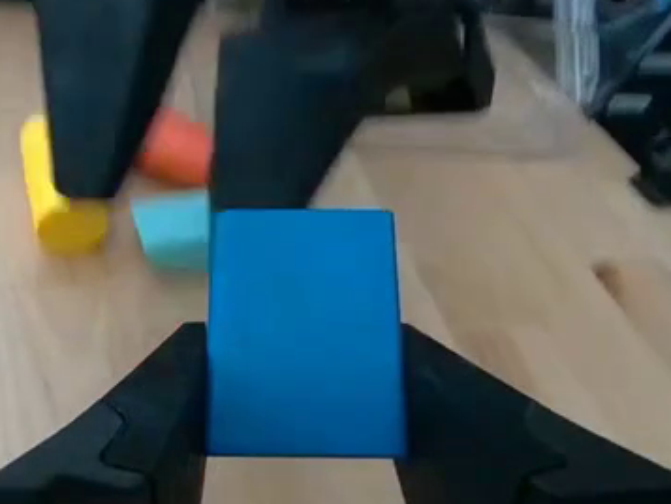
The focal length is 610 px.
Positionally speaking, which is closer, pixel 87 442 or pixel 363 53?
pixel 87 442

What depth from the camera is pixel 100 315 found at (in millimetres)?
225

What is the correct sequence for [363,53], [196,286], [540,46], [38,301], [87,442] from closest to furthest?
1. [87,442]
2. [363,53]
3. [38,301]
4. [196,286]
5. [540,46]

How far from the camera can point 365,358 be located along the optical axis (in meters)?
0.089

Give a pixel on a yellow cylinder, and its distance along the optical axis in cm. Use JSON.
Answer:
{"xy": [70, 228], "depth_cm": 23.2}

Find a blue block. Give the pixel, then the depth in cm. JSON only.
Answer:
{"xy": [305, 335], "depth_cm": 8.9}

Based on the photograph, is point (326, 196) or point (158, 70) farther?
point (326, 196)

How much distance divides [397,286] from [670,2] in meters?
0.322

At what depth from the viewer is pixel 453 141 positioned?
0.373 meters

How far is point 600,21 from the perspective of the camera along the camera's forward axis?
42.9cm

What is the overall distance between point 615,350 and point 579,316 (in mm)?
20

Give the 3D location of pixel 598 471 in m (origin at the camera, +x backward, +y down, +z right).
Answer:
(-0.063, 0.021, 0.025)

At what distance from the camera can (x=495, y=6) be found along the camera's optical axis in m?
0.502

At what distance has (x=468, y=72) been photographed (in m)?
0.171

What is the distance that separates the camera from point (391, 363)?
3.52 inches

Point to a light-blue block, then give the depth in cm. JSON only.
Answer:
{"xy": [175, 230], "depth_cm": 24.3}

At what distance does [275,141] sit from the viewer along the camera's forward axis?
0.131 m

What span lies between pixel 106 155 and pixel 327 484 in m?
0.154

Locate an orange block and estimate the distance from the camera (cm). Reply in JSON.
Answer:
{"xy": [181, 145], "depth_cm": 27.0}

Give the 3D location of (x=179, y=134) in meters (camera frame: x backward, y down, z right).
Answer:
(-0.272, -0.054, -0.072)

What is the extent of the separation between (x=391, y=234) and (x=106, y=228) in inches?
6.99
